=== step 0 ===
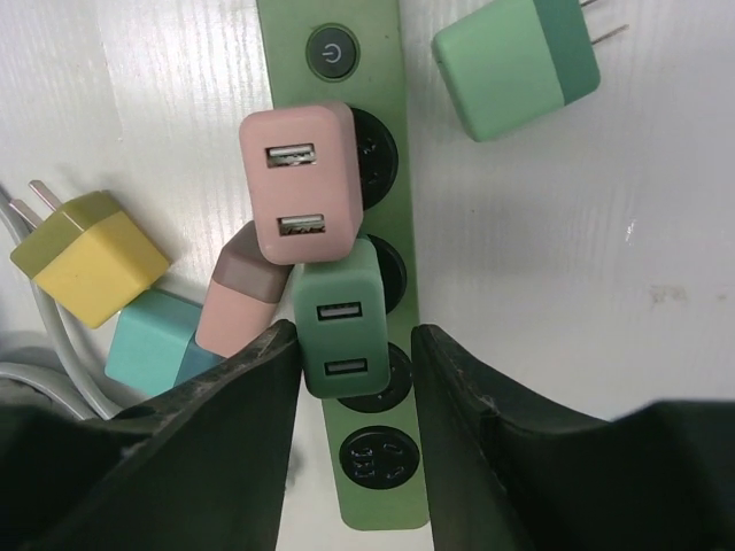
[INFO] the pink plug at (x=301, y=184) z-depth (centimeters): 11.5
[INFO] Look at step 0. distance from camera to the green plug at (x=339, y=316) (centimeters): 12.8
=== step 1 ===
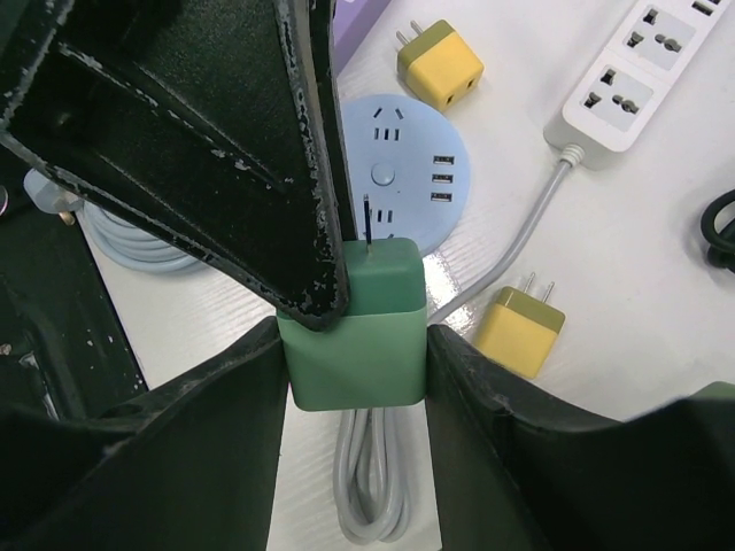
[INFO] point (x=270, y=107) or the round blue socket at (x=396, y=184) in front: point (x=270, y=107)
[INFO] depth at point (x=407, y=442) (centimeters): 28.7
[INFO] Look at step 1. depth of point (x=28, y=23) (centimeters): 7.9
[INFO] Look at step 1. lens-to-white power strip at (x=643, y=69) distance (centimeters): 27.8
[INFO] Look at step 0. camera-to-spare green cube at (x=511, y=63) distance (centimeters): 14.8
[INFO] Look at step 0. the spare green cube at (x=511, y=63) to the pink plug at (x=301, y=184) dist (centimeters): 8.6
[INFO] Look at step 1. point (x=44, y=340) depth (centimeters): 30.9
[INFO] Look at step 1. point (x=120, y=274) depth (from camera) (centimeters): 31.4
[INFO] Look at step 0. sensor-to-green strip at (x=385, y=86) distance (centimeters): 15.1
